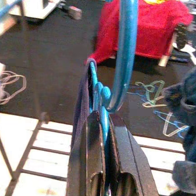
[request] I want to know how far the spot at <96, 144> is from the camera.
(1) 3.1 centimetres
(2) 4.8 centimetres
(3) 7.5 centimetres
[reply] (3)
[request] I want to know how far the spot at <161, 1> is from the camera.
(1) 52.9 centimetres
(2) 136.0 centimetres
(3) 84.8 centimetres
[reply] (2)
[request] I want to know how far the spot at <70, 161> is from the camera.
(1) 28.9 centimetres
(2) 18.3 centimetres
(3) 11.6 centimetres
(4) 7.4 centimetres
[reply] (4)
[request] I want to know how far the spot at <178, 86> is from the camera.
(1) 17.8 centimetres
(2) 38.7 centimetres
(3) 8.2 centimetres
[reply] (2)
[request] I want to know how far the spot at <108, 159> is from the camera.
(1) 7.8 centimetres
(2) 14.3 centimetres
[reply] (1)
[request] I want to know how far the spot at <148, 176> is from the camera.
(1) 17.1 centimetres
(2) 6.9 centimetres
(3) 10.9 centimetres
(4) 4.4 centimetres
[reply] (2)
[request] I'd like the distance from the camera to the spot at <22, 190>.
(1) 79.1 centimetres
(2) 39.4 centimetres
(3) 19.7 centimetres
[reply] (1)
